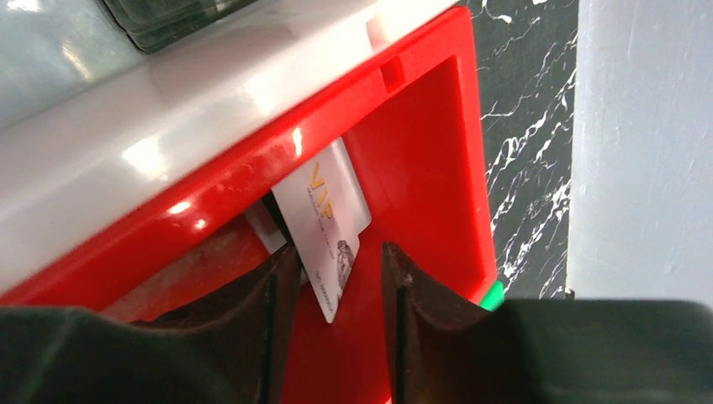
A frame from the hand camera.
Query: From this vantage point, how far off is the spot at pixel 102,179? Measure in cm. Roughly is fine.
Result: 6 cm
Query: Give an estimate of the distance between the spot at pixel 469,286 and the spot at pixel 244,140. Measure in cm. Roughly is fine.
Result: 12 cm
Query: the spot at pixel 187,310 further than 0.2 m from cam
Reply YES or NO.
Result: NO
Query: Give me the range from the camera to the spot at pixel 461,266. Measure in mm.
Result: 163 mm
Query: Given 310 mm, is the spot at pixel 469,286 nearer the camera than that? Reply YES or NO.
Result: YES
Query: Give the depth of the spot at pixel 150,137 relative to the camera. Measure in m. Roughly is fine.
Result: 0.06 m
